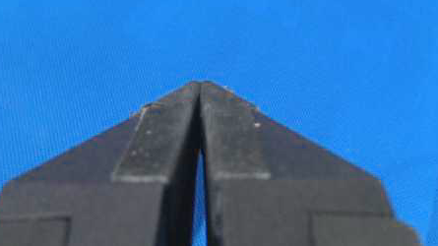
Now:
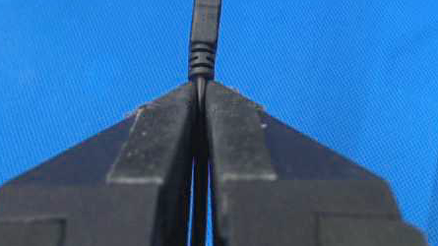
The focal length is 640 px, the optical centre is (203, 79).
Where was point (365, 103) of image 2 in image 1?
hidden
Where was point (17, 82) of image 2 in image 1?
[30, 139]
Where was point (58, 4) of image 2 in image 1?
[80, 77]
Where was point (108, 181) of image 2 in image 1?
on the gripper
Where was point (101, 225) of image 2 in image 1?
on the gripper
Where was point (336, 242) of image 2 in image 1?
on the gripper
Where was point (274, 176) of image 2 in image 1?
on the gripper
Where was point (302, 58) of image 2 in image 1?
hidden
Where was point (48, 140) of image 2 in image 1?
hidden
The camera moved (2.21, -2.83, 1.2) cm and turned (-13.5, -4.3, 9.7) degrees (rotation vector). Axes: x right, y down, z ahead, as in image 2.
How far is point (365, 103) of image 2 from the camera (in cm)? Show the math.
In image 1: hidden, so can't triangulate
Depth by eye ≈ 25.0 cm
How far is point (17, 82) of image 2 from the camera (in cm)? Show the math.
In image 1: (30, 139)
Lens distortion: small
Without the rotation = (30, 139) rotated by (13.5, 4.3, -9.7) degrees = (80, 12)
Parallax in y = 12 − 82 = -70 px
Pixels from centre = 12 − 79 = -67 px
Depth = (focal length × move down − pixels from centre × move ahead) ÷ parallax = (640 × (-2.83) − (-67) × 1.2) ÷ (-70) = (-1811.2 − (-80.4)) ÷ (-70) = -1730.8 ÷ (-70) = 24.7 cm
